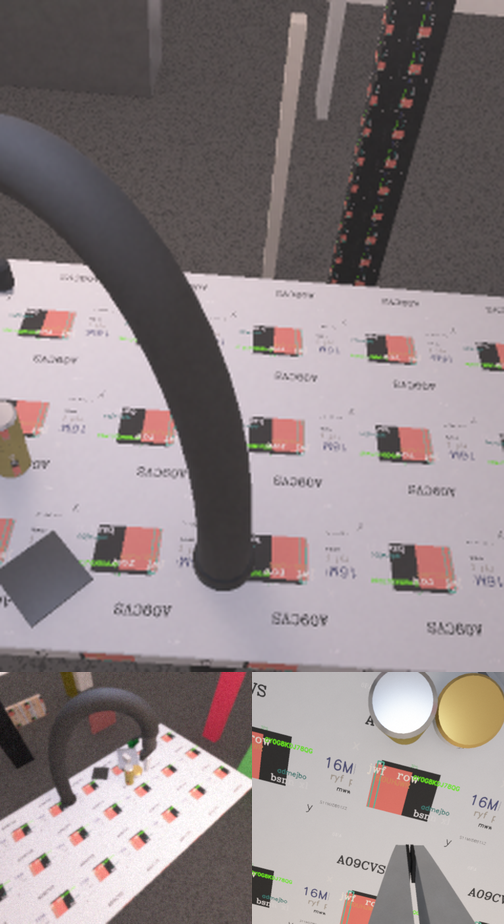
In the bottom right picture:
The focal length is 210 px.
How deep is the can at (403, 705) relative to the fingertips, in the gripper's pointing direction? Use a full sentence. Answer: Along the tool axis, the can at (403, 705) sits beyond the tool tip by 1.1 in.
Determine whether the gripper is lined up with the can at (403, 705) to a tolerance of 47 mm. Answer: nope
